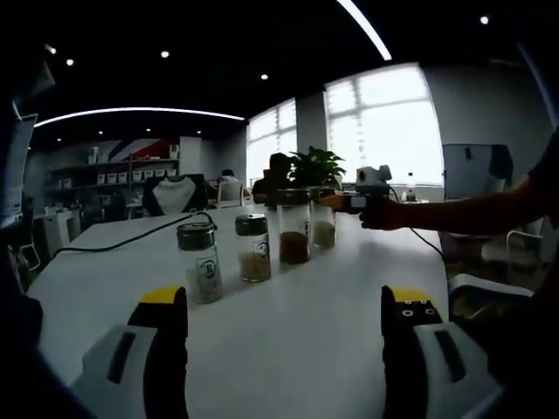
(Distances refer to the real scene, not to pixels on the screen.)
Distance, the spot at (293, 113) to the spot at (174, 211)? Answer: roughly 3.0 m
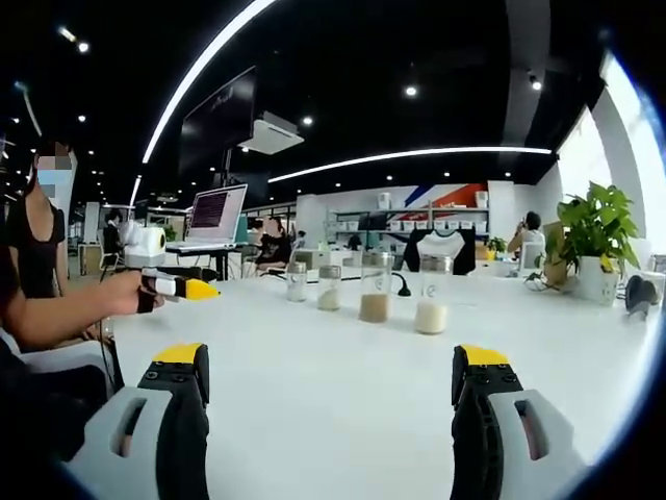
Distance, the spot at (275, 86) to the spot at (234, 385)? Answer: roughly 3.3 m
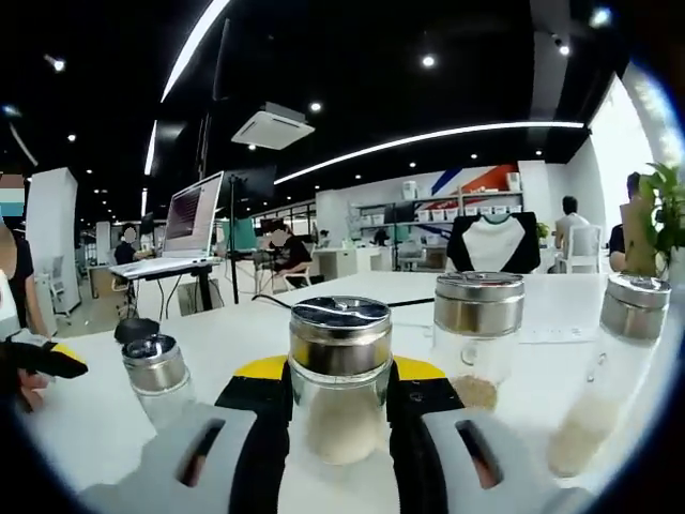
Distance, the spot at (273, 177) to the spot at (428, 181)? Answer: roughly 4.3 m
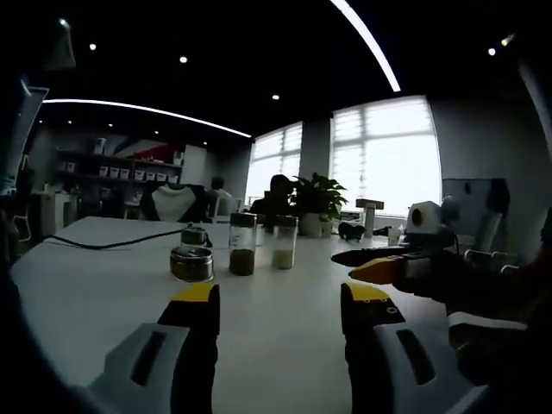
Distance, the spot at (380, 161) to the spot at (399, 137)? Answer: roughly 0.5 m
